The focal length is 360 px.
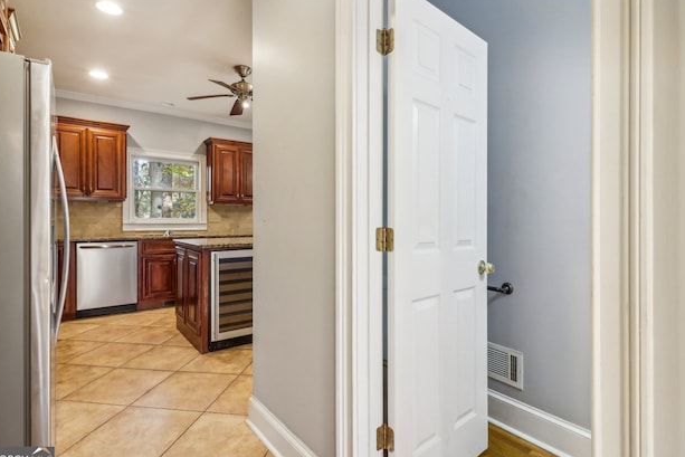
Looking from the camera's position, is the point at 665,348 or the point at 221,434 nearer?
the point at 665,348

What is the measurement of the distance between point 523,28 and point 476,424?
199cm

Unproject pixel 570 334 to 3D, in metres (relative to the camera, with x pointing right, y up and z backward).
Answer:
(1.09, -0.51, -1.71)

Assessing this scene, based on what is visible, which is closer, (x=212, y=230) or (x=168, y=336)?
(x=168, y=336)

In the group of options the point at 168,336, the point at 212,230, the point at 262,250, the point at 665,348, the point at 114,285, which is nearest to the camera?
the point at 665,348

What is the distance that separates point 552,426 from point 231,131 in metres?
5.68

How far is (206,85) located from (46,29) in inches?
60.8

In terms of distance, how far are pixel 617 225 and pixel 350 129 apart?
889 millimetres

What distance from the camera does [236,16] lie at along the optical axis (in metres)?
2.84

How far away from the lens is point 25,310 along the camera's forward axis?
4.02 feet

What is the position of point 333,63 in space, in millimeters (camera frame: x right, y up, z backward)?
(-35, 645, -1408)

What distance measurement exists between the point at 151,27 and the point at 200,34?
1.25 ft

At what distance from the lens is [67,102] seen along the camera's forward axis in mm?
4538

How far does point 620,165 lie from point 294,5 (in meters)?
1.55

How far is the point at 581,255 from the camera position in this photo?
168cm

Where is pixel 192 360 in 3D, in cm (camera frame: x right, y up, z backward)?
(-125, -110, -297)

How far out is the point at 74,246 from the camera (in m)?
4.13

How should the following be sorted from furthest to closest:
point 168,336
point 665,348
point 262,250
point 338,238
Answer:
1. point 168,336
2. point 262,250
3. point 338,238
4. point 665,348

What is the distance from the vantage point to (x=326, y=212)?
1.44m

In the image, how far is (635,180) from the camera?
575mm

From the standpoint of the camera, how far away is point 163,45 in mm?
3305

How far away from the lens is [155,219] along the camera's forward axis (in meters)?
5.22

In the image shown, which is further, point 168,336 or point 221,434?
point 168,336
